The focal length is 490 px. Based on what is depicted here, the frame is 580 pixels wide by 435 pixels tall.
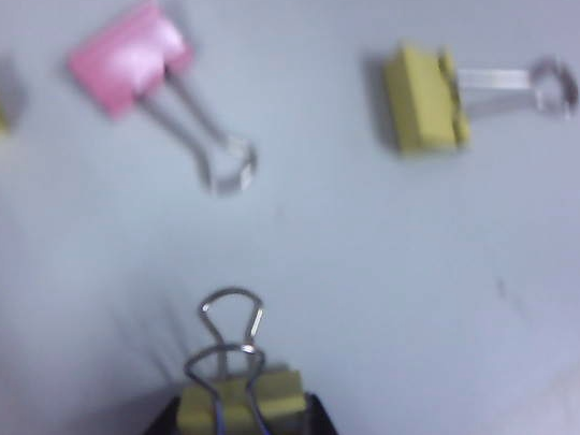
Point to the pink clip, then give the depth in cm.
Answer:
(130, 53), 11.1 cm

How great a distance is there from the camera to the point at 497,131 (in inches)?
4.62

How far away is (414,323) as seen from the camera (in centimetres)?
10.8

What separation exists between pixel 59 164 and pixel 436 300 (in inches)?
3.55

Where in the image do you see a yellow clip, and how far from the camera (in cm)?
[241, 420], 9.6 cm

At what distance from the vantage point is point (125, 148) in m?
0.112

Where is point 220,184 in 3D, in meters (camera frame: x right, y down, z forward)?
(-0.016, -0.008, 0.112)

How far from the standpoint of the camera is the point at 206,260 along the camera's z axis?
0.356ft

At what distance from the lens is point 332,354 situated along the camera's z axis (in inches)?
4.19

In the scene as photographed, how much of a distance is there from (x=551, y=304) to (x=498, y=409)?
26 mm

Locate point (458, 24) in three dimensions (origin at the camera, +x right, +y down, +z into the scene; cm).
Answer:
(4.2, -4.8, 12.2)

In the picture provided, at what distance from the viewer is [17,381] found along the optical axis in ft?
0.337

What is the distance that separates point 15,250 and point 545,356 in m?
0.119

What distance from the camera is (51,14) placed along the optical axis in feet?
0.384

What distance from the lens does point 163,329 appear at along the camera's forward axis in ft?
0.347

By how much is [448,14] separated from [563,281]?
70 millimetres
